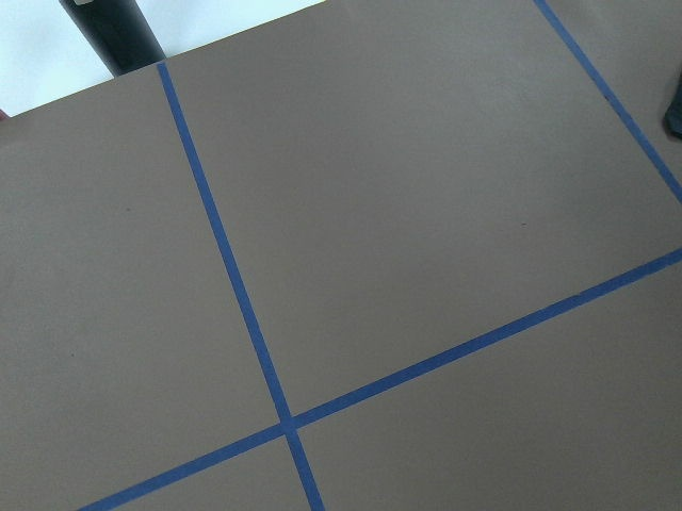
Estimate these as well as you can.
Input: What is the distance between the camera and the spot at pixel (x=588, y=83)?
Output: 0.493 metres
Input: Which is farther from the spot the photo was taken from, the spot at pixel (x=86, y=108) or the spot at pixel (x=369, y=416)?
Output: the spot at pixel (x=86, y=108)
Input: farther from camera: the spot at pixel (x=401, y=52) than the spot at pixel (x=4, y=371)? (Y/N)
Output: Y
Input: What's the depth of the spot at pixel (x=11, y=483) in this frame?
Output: 0.401 metres
